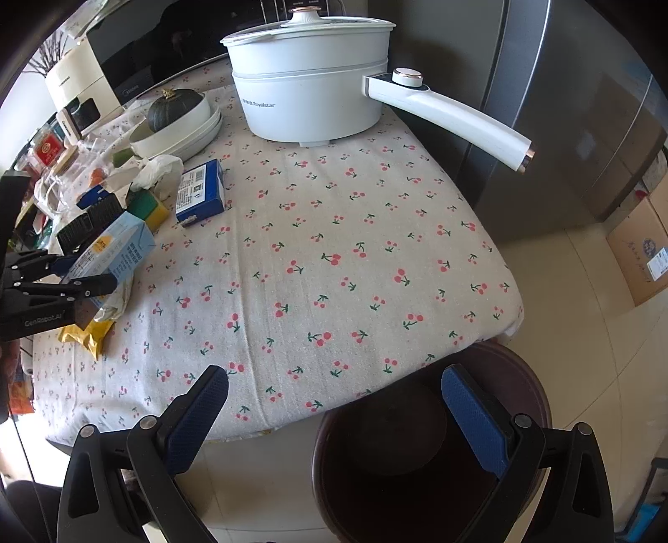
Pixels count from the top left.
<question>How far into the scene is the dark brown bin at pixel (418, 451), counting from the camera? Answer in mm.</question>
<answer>399</answer>
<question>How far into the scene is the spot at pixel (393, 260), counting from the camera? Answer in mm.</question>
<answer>232</answer>
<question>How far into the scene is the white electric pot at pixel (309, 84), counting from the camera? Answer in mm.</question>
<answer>220</answer>
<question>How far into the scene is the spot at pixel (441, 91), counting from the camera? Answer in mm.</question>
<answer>329</answer>
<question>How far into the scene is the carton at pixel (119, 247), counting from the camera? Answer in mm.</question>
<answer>173</answer>
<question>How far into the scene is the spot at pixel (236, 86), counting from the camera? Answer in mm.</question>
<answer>253</answer>
